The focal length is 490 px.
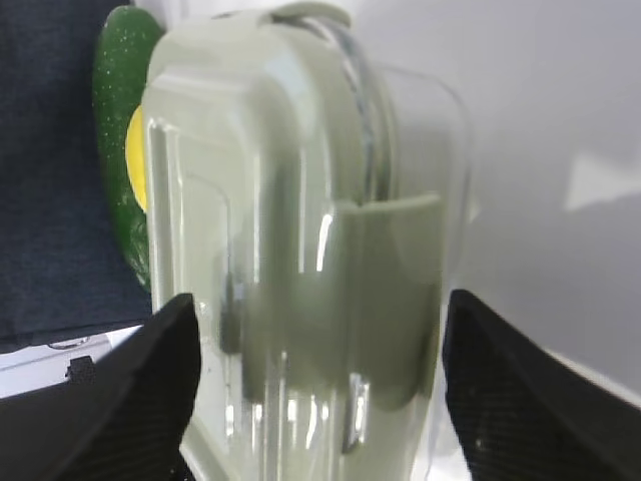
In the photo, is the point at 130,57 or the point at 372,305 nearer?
the point at 372,305

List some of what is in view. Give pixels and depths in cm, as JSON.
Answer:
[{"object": "lunch box", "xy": [299, 199], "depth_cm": 9.9}]

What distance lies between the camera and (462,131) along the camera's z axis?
0.13 m

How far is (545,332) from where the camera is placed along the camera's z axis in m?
0.12

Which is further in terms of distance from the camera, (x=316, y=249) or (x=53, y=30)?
(x=53, y=30)

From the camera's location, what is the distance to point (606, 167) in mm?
103

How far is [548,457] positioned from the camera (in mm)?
68

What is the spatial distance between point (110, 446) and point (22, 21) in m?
0.31

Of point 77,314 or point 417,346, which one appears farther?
point 77,314

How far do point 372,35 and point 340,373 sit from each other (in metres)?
0.10

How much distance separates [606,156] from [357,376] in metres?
0.07

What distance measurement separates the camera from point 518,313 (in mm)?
126

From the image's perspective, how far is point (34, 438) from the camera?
0.213 ft

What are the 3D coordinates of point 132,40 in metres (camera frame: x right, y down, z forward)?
(-0.111, -0.106, 0.289)

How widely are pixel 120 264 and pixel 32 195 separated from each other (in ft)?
0.22

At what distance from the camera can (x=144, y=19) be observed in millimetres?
300

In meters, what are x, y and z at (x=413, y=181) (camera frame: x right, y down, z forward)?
(0.027, -0.013, 0.150)

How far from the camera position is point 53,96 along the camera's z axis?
303 mm
